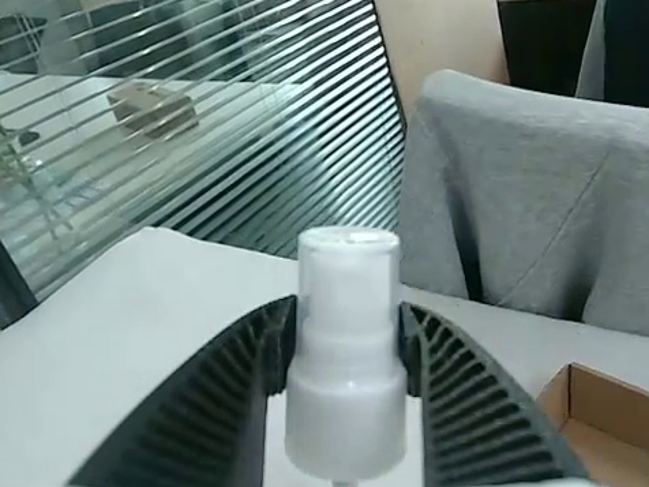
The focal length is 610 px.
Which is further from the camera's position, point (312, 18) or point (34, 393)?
point (312, 18)

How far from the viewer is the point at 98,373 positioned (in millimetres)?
626

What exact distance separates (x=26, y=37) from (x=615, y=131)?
25.64 inches

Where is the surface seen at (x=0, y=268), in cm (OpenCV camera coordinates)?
(-36.3, 2.7, 71.8)

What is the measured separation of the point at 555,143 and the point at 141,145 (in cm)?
59.8

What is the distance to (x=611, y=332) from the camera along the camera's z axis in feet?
1.887

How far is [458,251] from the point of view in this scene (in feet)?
1.978

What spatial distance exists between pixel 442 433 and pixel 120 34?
2.771 feet

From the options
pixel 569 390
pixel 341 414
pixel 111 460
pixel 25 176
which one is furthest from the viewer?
pixel 25 176

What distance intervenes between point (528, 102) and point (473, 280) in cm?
20.6

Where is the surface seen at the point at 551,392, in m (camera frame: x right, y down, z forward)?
(0.175, 0.115, 0.467)

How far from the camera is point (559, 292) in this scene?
1.882 feet

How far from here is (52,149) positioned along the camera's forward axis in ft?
2.560

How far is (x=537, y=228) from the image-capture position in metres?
0.534

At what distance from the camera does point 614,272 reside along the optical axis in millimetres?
529

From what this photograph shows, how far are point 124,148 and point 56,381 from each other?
0.354 m

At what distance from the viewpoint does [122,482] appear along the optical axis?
0.277 ft

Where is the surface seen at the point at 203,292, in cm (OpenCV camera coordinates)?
(-14.0, 5.7, 72.5)

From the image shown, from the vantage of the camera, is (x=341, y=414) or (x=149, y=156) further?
(x=149, y=156)

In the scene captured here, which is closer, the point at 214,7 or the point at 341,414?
the point at 341,414

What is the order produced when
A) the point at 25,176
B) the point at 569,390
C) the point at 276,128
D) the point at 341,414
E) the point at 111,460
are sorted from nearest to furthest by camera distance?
the point at 111,460 < the point at 341,414 < the point at 569,390 < the point at 25,176 < the point at 276,128

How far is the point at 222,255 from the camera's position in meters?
0.790

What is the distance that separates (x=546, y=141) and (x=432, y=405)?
423 millimetres
